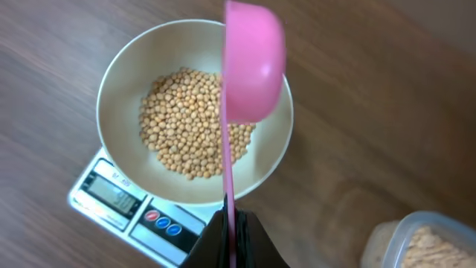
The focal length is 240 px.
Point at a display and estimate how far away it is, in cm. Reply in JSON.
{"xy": [103, 188], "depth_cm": 26.2}
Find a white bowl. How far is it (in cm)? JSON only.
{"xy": [182, 43], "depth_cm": 24.4}
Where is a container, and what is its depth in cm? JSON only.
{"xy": [442, 246], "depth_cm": 27.4}
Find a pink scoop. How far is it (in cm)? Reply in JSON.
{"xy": [255, 48], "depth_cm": 10.2}
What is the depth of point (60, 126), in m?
0.287
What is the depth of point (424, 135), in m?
0.341
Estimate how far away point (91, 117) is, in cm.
29.3
